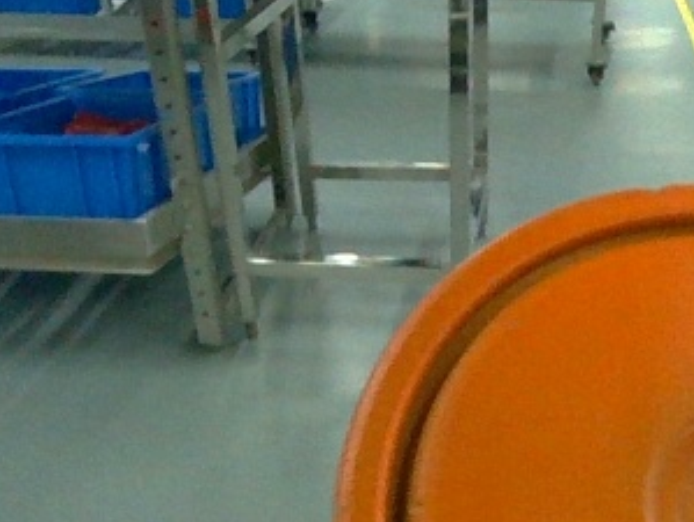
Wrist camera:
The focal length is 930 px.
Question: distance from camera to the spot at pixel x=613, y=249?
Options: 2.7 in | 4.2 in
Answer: 2.7 in

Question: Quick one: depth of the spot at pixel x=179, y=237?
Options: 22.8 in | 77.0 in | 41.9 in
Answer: 77.0 in

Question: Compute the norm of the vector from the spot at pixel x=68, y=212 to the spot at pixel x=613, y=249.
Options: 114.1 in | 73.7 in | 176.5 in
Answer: 73.7 in

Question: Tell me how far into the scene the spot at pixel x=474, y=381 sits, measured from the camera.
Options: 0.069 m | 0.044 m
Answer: 0.069 m

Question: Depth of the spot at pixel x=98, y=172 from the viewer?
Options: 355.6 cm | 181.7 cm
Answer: 181.7 cm

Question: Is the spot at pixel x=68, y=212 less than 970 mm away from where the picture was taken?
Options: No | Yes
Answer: No

